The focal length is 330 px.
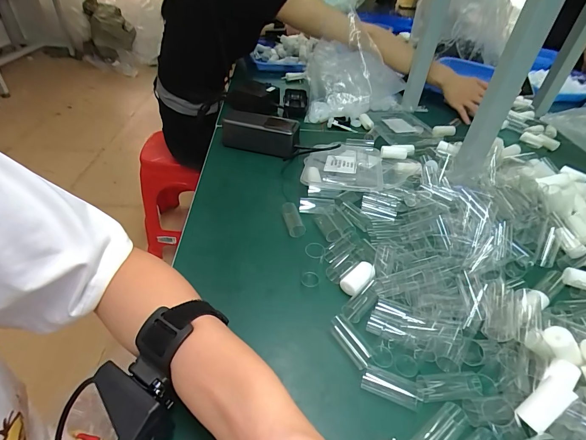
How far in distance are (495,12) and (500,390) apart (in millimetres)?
1221

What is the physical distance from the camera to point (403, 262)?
375 mm

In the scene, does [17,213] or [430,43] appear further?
[430,43]

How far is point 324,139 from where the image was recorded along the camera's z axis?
0.669m

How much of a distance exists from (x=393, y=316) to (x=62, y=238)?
306 mm

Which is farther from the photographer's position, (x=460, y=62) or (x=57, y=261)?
(x=460, y=62)

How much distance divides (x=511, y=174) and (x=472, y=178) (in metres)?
0.093

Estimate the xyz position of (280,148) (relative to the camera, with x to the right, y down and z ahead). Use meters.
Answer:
(-0.023, -0.125, 0.568)

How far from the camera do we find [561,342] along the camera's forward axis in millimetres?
267

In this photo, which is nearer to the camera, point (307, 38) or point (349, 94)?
point (349, 94)

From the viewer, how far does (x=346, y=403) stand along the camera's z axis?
11.12 inches

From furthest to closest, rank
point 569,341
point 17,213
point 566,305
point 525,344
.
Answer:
1. point 566,305
2. point 525,344
3. point 569,341
4. point 17,213

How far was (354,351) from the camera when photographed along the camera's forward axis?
0.303 metres

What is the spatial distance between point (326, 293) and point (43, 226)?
26.5cm

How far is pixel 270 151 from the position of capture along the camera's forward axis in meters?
0.577

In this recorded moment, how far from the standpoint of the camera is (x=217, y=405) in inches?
7.90

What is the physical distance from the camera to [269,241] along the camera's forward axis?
419 millimetres

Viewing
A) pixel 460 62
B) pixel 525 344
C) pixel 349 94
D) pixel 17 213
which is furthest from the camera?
pixel 460 62

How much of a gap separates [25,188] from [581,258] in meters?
0.598

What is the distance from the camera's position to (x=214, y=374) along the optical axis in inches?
8.26

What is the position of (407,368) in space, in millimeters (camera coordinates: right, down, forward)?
(106, 138, 304)

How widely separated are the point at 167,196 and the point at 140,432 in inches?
57.05

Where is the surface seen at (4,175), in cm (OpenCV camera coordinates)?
(-21.3, -3.3, 24.1)
